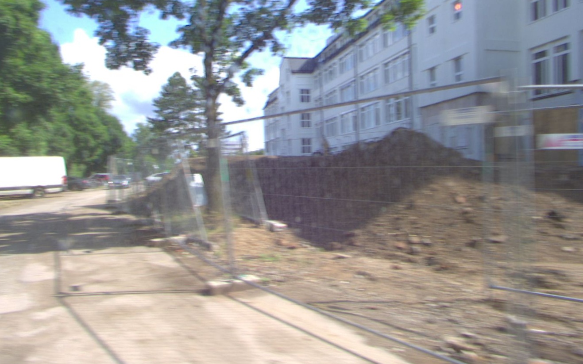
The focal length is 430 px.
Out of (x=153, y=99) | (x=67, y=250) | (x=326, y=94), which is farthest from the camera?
(x=153, y=99)

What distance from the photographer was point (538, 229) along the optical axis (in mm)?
7289

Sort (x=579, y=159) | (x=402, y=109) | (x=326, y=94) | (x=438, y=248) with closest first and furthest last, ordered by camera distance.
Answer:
(x=438, y=248), (x=579, y=159), (x=402, y=109), (x=326, y=94)

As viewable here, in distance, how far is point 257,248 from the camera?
8.19m

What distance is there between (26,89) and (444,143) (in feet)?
88.1

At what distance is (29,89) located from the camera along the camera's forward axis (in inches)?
737

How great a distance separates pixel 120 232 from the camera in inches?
407

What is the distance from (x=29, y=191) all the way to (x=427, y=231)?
91.3 ft

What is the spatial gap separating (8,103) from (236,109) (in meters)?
10.7

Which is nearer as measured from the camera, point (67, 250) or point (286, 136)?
point (67, 250)

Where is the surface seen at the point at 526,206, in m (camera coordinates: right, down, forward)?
(4.48, 0.44, 8.37)

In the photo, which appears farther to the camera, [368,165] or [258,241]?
[368,165]

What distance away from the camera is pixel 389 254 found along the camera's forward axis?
686 centimetres

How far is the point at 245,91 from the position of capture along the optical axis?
49.5 feet

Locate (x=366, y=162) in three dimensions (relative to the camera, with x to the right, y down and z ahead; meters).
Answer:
(1.68, -0.42, 9.76)

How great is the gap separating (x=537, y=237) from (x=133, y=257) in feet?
22.2

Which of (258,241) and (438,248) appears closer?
(438,248)

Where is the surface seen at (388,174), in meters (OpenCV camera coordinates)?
(2.01, -0.15, 9.10)

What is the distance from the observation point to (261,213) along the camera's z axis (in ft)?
37.2

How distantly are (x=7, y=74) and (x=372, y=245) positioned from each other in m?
16.6

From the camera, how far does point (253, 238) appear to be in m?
8.62

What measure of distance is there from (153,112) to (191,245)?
66.5 m

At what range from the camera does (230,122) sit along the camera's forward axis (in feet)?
15.8
